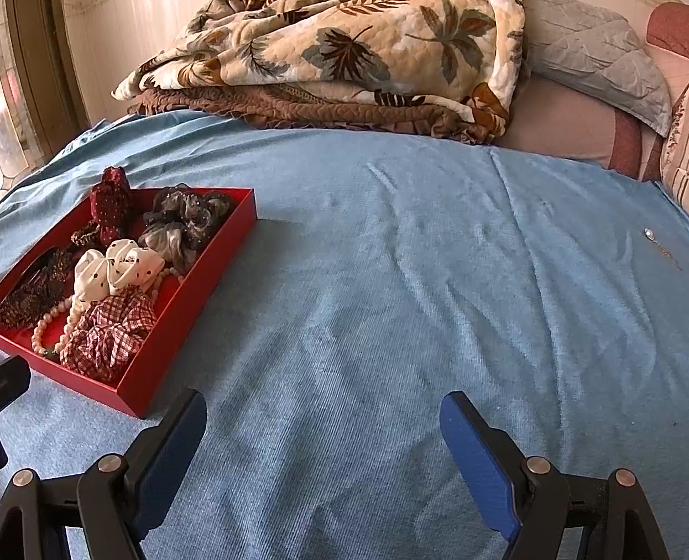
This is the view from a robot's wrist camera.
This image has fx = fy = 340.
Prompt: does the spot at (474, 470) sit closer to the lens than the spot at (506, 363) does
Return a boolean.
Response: True

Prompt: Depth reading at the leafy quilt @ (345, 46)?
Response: ~463 millimeters

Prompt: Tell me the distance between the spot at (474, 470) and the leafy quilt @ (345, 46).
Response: ~582 millimeters

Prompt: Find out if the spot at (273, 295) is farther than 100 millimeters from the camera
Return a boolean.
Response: True

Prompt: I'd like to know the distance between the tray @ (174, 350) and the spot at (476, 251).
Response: ~277 millimeters

